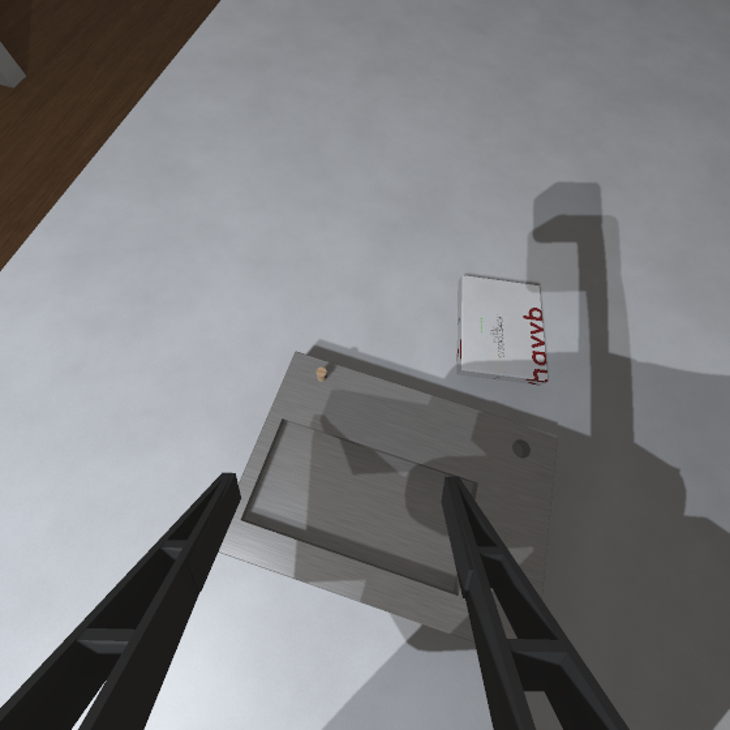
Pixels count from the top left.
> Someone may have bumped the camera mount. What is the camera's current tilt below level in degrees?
69°
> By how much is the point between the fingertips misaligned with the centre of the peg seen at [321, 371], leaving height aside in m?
0.06 metres
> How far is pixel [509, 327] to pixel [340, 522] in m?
0.15 metres
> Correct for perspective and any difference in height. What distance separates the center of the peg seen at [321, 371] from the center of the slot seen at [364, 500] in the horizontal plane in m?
0.07 metres
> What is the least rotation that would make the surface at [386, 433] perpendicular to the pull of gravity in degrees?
0°
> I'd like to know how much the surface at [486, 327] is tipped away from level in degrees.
0°
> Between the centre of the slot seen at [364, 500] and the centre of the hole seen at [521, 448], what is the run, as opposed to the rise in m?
0.09 metres
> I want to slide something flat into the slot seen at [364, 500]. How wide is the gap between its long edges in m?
0.05 metres
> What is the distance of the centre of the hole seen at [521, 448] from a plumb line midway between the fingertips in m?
0.10 metres
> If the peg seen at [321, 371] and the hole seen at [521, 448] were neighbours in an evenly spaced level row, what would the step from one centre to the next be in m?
0.11 metres
